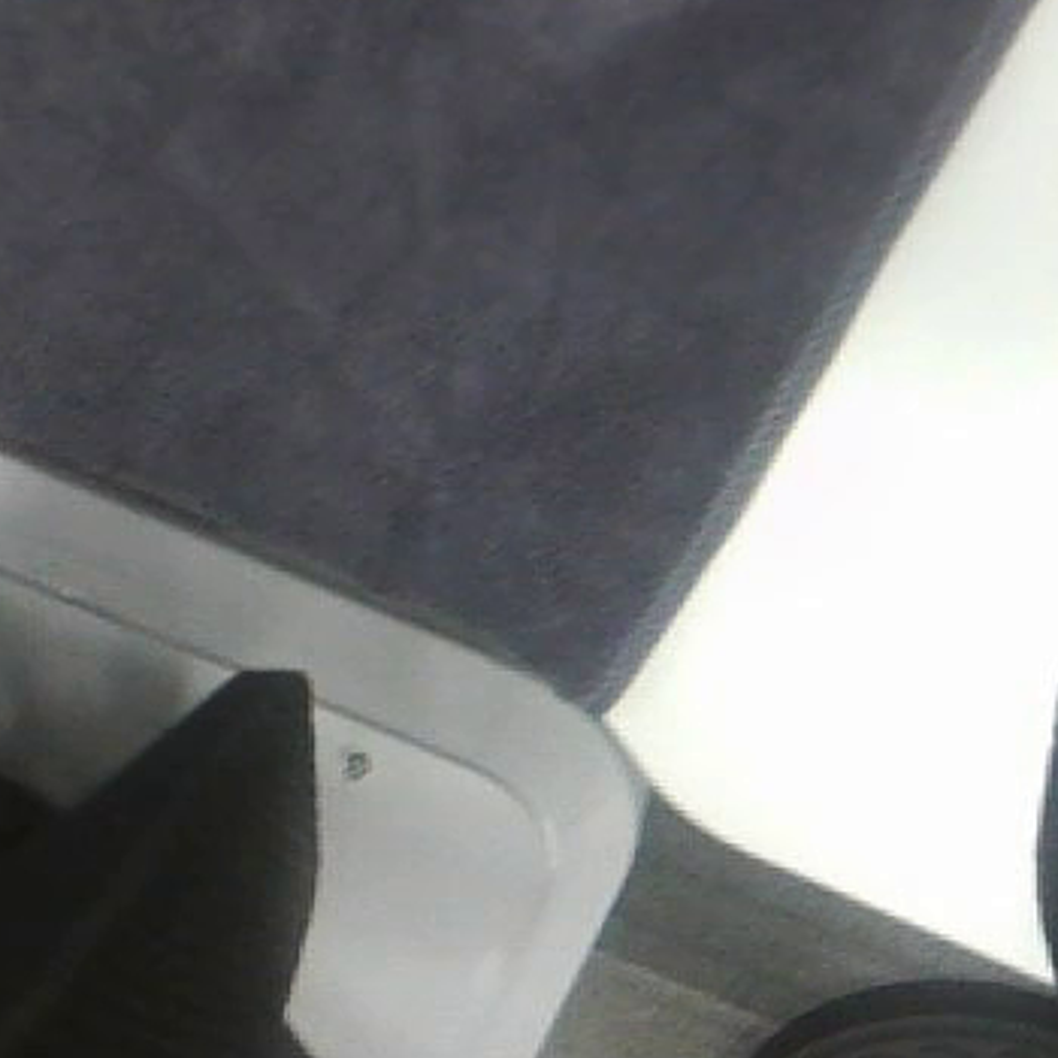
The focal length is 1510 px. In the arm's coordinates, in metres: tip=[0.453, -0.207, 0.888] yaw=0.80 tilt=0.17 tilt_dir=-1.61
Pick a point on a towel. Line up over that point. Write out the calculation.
Towel: at (312, 107)
Spot straight below the gripper: (771, 183)
Offset right in the image ~ -0.077 m
Offset up in the image ~ 0.007 m
Image right, in the arm's axes = (cos(yaw), sin(yaw)) = (cos(0.80), sin(0.80)) = (0.697, 0.717)
Image up, in the arm's axes = (-sin(yaw), cos(yaw)) = (-0.717, 0.697)
Move = offset right * image right + offset up * image up = -0.077 * (0.697, 0.717) + 0.007 * (-0.717, 0.697) = (-0.059, -0.050) m
New position = tip + move = (0.453, -0.207) + (-0.059, -0.050) = (0.394, -0.257) m
Length of the move = sqrt((-0.059)**2 + (-0.050)**2) = 0.077 m
Lined up before the move (within 0.02 m)? 0.077 >= 0.02, so no
